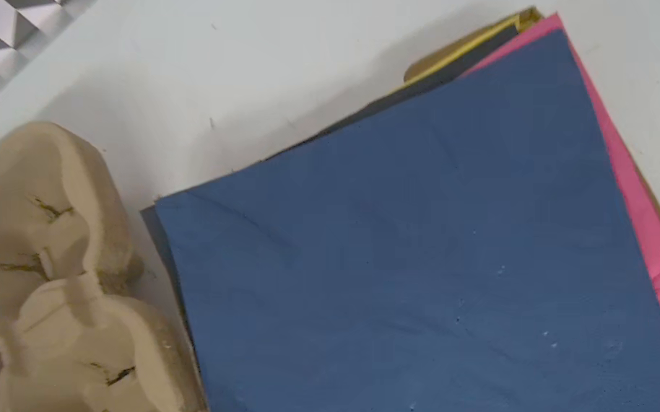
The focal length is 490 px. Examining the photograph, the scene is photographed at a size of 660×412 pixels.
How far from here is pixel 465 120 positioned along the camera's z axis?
0.224 m

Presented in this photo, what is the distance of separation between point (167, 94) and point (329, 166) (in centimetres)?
17.2

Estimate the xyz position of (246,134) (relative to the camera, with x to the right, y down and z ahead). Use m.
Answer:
(-0.053, -0.040, 0.328)

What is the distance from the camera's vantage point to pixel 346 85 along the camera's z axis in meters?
0.318

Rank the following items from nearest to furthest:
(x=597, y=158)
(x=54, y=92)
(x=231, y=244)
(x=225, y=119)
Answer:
(x=597, y=158) < (x=231, y=244) < (x=225, y=119) < (x=54, y=92)

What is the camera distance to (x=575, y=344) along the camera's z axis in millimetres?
195

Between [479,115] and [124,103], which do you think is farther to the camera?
[124,103]

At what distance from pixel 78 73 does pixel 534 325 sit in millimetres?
358

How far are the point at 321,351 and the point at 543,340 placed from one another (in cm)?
9.5

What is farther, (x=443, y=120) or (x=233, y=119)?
(x=233, y=119)

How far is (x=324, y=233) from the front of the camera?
0.757 feet

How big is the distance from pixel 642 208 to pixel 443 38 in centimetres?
15.2

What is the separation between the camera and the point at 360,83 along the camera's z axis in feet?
1.035

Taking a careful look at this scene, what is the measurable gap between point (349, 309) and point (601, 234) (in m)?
0.107

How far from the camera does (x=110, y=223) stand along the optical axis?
0.263 m

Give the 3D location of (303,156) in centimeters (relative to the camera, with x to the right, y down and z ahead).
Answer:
(-1.2, -2.0, 24.1)

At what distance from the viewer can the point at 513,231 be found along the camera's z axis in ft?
0.690

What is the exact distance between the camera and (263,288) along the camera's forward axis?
229mm

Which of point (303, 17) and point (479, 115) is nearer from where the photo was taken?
point (479, 115)

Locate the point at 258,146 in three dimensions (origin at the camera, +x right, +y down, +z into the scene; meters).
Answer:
(-0.044, -0.033, 0.323)

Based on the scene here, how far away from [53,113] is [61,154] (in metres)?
0.127

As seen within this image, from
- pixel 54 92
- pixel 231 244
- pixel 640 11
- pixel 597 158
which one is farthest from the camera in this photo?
pixel 54 92

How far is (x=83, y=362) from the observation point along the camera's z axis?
25.5cm
